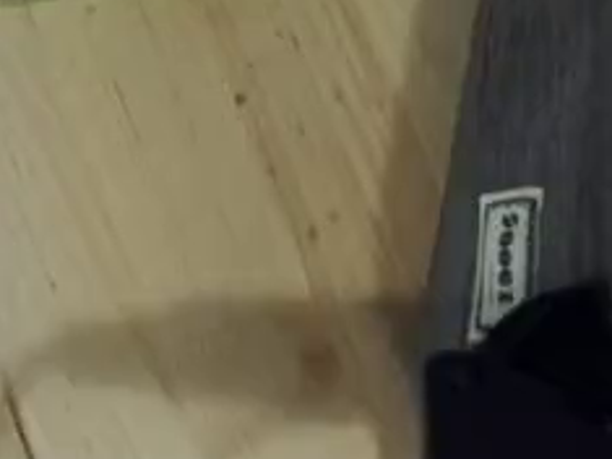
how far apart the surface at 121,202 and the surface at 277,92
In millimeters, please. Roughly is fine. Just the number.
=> 56
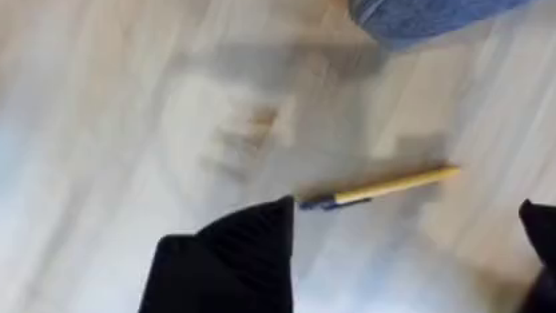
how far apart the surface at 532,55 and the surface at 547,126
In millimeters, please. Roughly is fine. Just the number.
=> 64
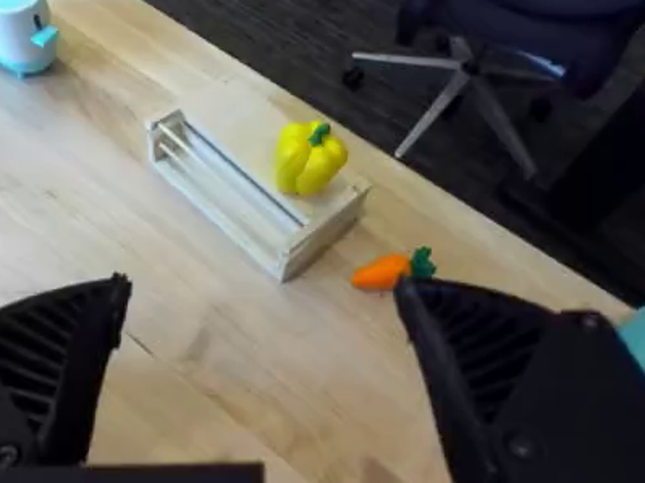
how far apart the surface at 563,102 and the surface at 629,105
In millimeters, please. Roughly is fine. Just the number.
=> 659
